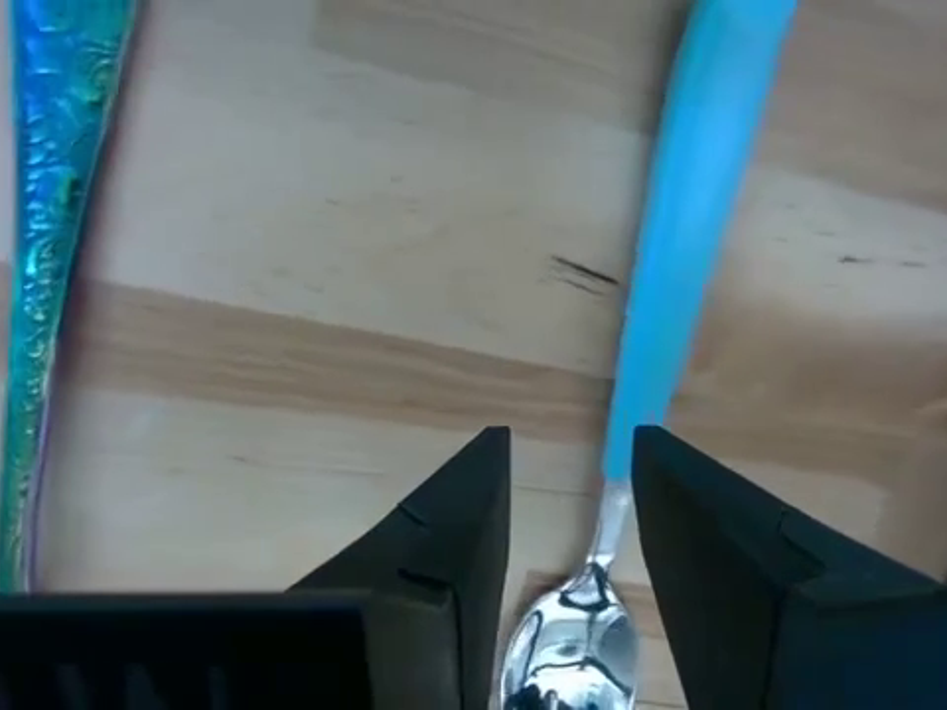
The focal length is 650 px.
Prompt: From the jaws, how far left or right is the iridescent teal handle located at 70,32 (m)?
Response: Left 0.080 m

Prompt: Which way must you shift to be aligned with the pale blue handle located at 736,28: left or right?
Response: Right

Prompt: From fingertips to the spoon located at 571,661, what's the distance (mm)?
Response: Approximately 51 mm

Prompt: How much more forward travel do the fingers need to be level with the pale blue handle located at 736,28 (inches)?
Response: Approximately 0.6 in

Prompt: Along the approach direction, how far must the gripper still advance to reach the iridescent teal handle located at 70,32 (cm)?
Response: Approximately 1.2 cm

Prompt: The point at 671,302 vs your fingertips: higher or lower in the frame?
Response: Higher

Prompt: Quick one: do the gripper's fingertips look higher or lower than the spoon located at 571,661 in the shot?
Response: Higher

